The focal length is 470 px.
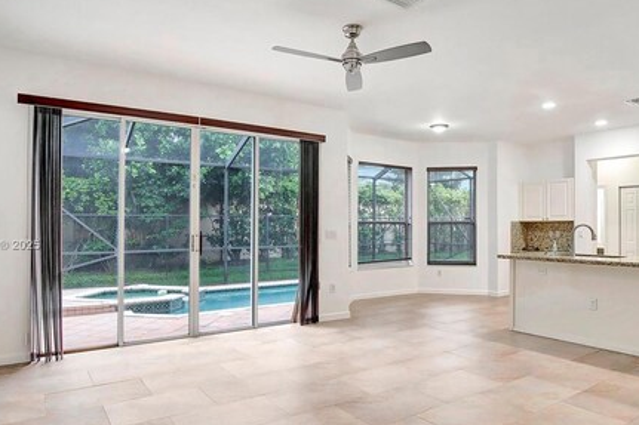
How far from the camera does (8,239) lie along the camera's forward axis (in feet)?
14.5

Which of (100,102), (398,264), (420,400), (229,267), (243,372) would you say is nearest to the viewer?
(420,400)

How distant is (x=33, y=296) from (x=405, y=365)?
352 centimetres

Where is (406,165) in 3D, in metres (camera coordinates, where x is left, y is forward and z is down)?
(-1.65, 8.99, -0.87)

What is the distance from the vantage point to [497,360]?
4.37 m

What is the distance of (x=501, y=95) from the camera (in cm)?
587

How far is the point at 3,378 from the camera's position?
3.91m

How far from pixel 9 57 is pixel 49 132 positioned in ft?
2.41

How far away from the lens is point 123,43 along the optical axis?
432 centimetres

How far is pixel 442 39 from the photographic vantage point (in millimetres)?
4180

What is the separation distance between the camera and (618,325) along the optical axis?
4677 mm

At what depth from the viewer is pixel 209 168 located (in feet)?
18.5

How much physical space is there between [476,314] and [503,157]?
3396 mm

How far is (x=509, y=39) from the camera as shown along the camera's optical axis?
4173 mm

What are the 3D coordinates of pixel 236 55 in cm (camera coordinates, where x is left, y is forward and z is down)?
(77, 457, -146)

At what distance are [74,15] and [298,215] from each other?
3265mm

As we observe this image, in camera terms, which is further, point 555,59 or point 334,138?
point 334,138

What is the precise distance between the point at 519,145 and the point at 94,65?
7.36 metres

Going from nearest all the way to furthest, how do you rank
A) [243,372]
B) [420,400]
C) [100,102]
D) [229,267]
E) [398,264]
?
[420,400] < [243,372] < [100,102] < [229,267] < [398,264]

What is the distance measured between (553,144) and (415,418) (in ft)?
24.0

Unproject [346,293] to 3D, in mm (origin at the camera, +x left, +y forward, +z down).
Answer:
(-377, 6567, 1151)

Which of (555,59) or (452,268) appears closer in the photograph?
(555,59)

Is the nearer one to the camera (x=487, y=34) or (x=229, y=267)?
(x=487, y=34)
